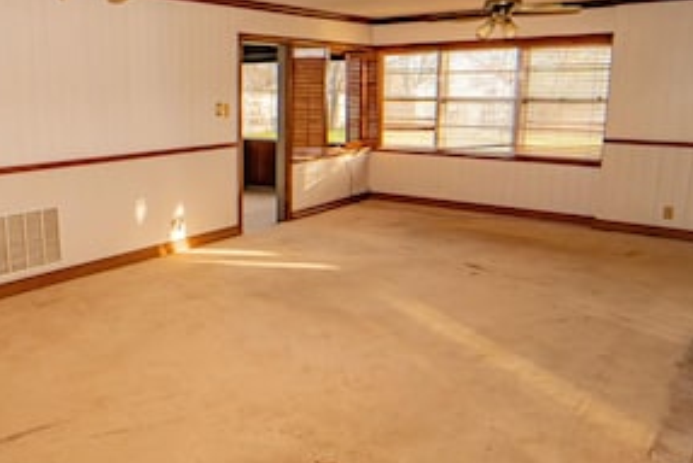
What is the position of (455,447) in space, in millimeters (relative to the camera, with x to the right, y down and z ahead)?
(433, 951, 3071)

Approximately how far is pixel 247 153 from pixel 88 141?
16.3 feet

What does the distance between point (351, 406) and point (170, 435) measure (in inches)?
36.6

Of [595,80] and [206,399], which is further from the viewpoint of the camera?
[595,80]

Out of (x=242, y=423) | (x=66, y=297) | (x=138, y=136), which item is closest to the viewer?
(x=242, y=423)

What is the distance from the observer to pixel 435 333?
4.32 m

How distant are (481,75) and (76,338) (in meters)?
6.18

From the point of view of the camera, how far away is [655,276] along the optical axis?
19.4ft

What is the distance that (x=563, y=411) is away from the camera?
137 inches

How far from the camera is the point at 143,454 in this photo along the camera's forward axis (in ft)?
8.97

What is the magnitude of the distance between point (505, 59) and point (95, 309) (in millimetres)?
5853

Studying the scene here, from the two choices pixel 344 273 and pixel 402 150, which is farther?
pixel 402 150

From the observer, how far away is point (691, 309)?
512 cm

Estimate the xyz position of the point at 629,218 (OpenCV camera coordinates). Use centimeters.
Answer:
(285, -18, 759)

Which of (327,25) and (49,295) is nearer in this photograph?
(49,295)

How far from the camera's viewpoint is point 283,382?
138 inches

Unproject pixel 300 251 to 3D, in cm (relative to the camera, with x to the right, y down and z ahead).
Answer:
(-50, 19, 616)

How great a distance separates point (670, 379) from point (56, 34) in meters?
4.59

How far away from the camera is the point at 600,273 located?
5892mm

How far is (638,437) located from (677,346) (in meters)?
1.30

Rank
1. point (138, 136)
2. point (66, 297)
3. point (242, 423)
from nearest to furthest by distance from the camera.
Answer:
point (242, 423)
point (66, 297)
point (138, 136)

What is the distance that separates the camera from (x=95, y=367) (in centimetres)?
347

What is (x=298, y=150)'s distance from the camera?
7720mm
